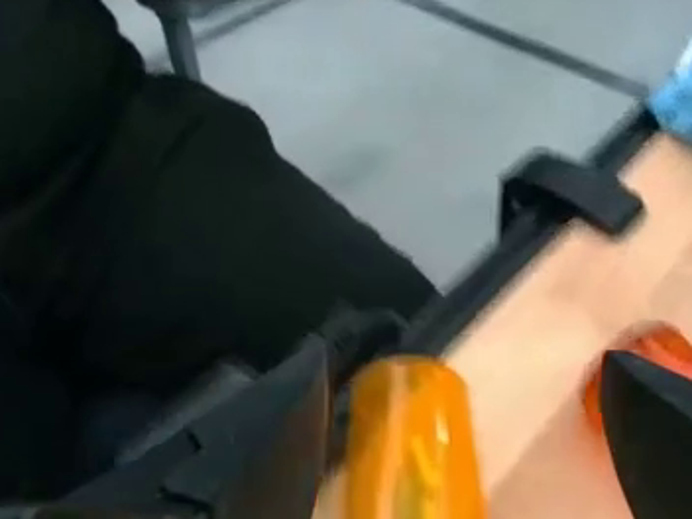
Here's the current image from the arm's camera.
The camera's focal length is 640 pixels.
Say which is nearer to the lens: the spot at pixel (453, 8) or the spot at pixel (563, 168).
The spot at pixel (563, 168) is closer.
Give me the range from the camera to the spot at pixel (468, 270). (Unit: millimeters)
The spot at pixel (468, 270) sits about 261 millimetres away.
How far is the spot at pixel (569, 455) from where the picture was taken in millimeters?
The spot at pixel (569, 455) sits about 202 millimetres away.
How far is it from the spot at pixel (567, 65) over to the spot at pixel (378, 44) in millimeters?
Estimated: 510 millimetres.
Which object has the greater depth, the spot at pixel (437, 388) or the spot at pixel (378, 44)?
Looks like the spot at pixel (378, 44).
Looking at this photo, what's the depth of the spot at pixel (567, 65) in millimeters?
The camera is 1578 millimetres from the spot at pixel (567, 65).
Based on this photo, what's the distance between the spot at pixel (569, 455) and the spot at pixel (563, 168) in millimeters?
Somewhere around 136 millimetres.
